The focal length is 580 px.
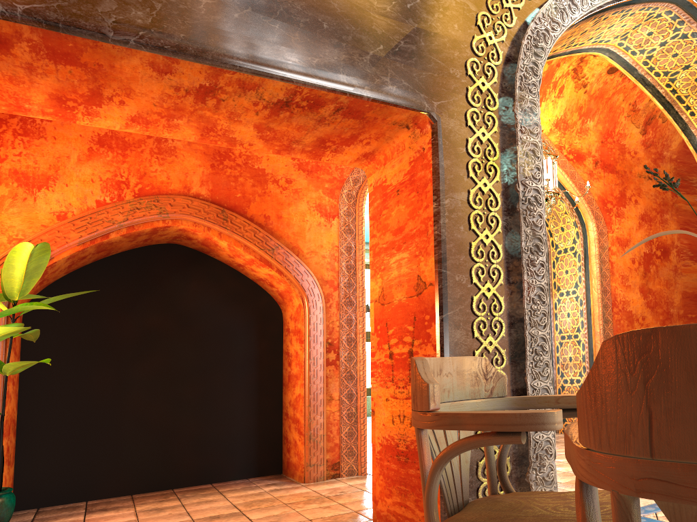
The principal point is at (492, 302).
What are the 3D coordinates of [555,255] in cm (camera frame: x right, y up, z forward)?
(107, 76, 939)

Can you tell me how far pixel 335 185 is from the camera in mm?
6590

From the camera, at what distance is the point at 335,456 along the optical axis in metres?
6.26

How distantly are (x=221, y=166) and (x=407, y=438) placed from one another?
3.83 metres

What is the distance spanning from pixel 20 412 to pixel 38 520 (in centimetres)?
114

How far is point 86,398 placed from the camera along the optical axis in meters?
5.77

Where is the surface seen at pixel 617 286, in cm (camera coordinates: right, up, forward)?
(199, 25, 892)

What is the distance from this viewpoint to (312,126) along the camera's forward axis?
3731mm

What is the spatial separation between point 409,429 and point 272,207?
3.51m

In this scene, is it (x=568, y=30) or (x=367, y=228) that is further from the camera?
(x=367, y=228)

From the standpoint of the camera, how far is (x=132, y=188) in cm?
547

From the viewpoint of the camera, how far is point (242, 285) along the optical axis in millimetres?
6690

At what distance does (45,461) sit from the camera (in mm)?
5537

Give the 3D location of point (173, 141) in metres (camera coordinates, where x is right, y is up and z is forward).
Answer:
(-3.13, 1.59, 5.71)

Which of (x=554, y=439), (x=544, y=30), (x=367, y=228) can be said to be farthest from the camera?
(x=367, y=228)

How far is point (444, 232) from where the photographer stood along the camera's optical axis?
358 centimetres

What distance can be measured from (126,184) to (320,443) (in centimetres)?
318

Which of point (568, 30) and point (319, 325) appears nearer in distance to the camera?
point (568, 30)

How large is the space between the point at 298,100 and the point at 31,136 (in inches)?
134

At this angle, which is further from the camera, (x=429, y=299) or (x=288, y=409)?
(x=288, y=409)

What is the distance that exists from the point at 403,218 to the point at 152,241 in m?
3.62

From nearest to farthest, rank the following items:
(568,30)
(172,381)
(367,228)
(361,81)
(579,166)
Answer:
1. (361,81)
2. (568,30)
3. (172,381)
4. (579,166)
5. (367,228)

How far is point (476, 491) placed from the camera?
11.5 ft
